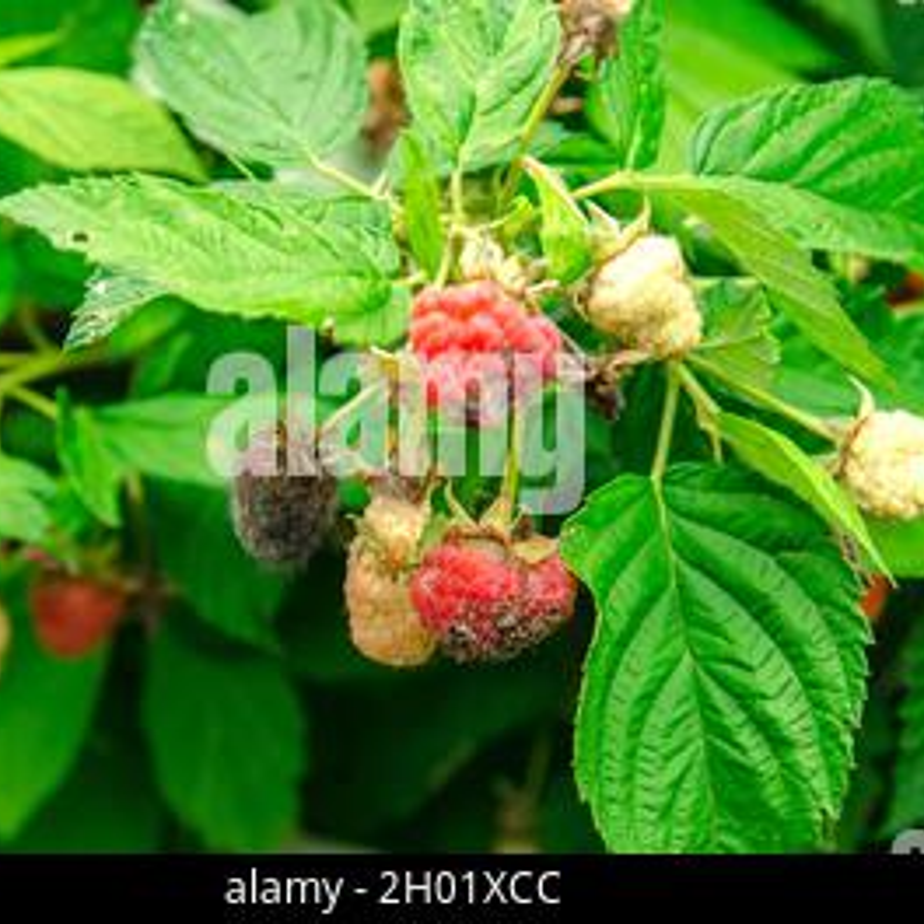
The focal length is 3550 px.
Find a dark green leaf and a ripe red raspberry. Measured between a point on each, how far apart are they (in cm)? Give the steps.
Dark green leaf: pixel (715, 666), depth ~ 48.3 cm
Ripe red raspberry: pixel (491, 596), depth ~ 46.1 cm
Offset across the image ~ 3.3 cm
Depth offset = 48.3 - 46.1 = 2.2 cm
Straight-line distance = sqrt(offset across the image**2 + depth offset**2) = sqrt(3.3**2 + 2.2**2) = 4.0 cm
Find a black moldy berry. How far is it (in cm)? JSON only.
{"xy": [281, 495], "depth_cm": 48.1}
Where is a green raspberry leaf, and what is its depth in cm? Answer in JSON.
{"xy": [225, 246], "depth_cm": 45.0}
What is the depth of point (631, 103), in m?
0.485
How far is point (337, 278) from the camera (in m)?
0.454
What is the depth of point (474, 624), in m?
0.462
